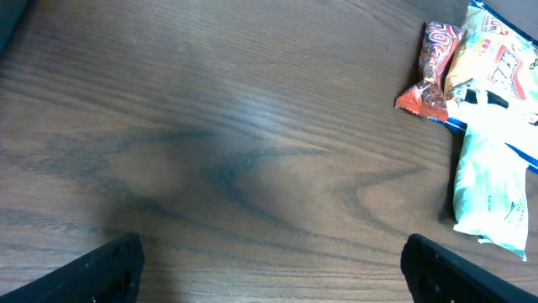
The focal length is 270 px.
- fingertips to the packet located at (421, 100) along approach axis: 0.209 metres
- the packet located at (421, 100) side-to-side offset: Right by 0.158 metres
